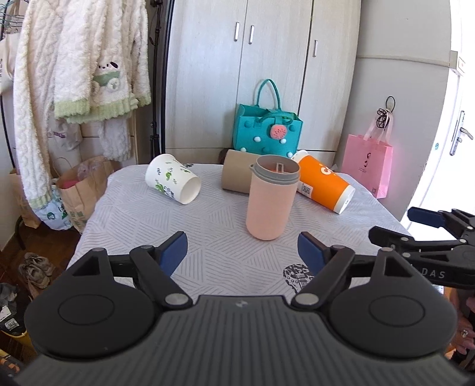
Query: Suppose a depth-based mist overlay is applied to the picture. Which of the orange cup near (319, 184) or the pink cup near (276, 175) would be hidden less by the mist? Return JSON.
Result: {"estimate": "the pink cup"}
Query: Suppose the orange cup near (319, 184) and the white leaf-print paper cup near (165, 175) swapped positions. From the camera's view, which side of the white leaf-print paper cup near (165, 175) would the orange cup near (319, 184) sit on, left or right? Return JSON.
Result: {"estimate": "left"}
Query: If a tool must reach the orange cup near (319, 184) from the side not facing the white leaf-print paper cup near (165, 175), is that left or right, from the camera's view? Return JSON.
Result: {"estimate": "right"}
